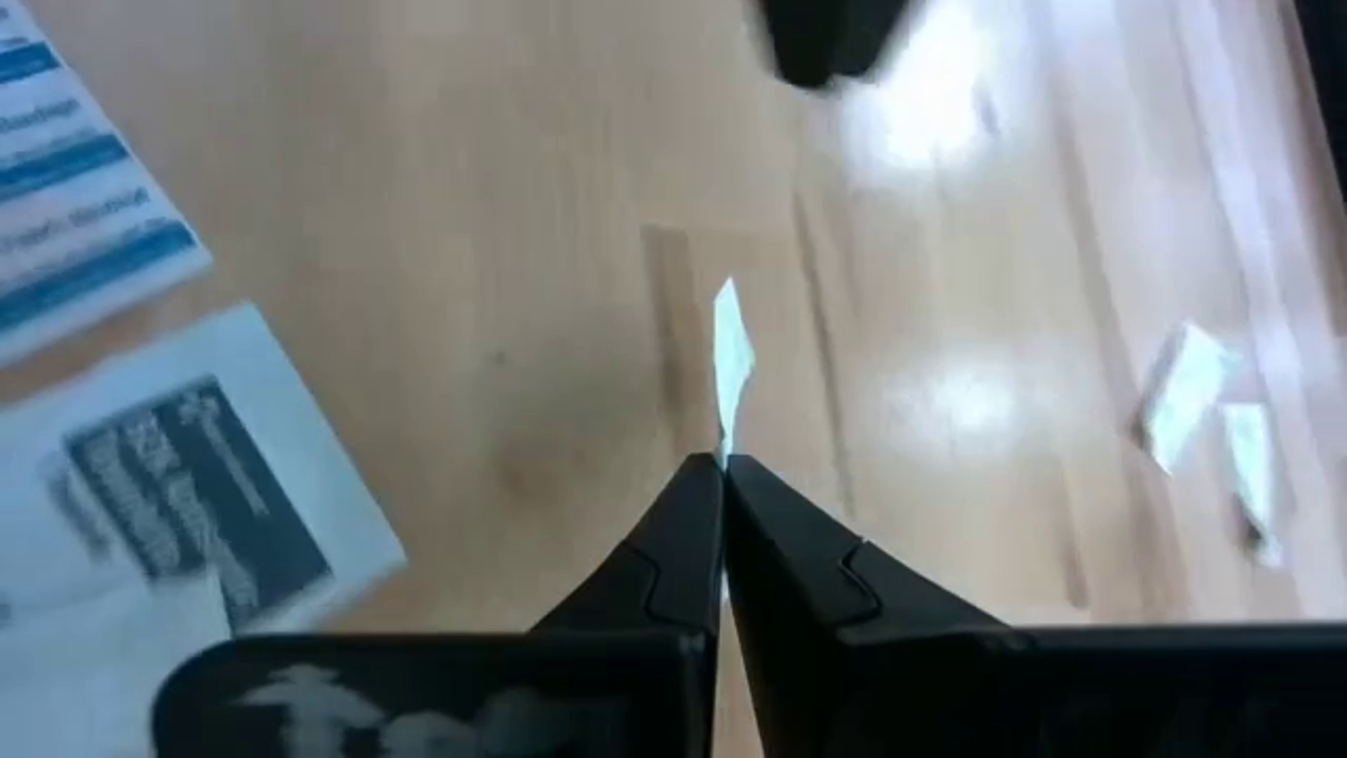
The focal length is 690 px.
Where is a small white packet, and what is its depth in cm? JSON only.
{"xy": [1247, 417], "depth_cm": 26.2}
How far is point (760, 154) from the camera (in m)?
0.166
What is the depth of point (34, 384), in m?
0.095
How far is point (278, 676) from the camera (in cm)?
3.5
